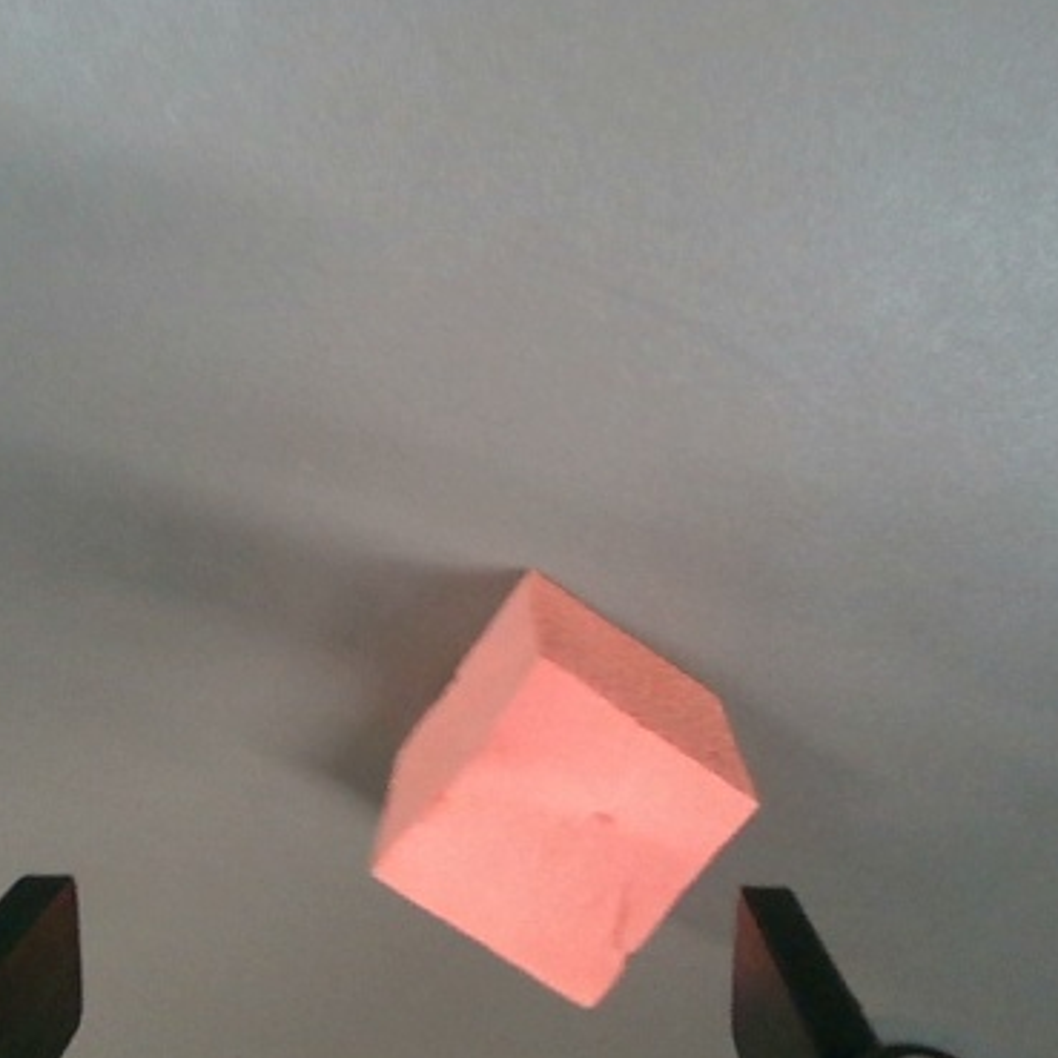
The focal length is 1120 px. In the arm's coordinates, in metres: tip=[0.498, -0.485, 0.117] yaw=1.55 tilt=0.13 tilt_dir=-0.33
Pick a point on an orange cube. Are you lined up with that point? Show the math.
Orange cube: at (563, 789)
Spot straight below the gripper: (446, 737)
Error right in the picture: about 0.024 m
Error up in the picture: about -0.005 m
Picture right, in the arm's axes = (cos(yaw), sin(yaw)) = (cos(1.55), sin(1.55)) = (0.021, 1.000)
Picture up, in the arm's axes = (-sin(yaw), cos(yaw)) = (-1.000, 0.021)
Move = error right * picture right + error up * picture up = 0.024 * (0.021, 1.000) + (-0.005) * (-1.000, 0.021) = (0.006, 0.024) m
Goal = tip + move = (0.498, -0.485) + (0.006, 0.024) = (0.504, -0.461) m
Length of the move = sqrt(0.006^2 + 0.024^2) = 0.025 m
Lined up (within 0.02 m)? 0.025 >= 0.02, so no
